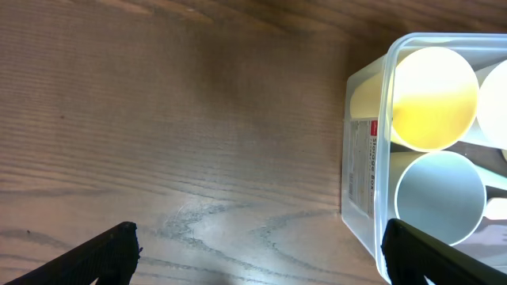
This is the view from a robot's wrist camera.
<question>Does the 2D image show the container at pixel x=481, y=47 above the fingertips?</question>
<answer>yes</answer>
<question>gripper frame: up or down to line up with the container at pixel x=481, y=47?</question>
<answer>up</answer>
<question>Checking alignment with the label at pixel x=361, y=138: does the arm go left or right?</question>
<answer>right</answer>
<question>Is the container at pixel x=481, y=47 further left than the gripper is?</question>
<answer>no</answer>
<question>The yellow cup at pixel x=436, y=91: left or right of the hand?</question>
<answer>right</answer>
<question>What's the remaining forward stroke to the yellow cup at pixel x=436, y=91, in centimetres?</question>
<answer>~14.5 centimetres</answer>
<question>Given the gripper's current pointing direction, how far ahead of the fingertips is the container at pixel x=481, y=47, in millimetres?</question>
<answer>~131 millimetres</answer>
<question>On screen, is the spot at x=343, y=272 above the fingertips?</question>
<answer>no</answer>
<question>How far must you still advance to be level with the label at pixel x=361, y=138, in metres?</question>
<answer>~0.129 metres</answer>
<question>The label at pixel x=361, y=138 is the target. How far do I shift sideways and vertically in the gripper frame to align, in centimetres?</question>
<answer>right by 9.1 centimetres, then down by 2.1 centimetres</answer>
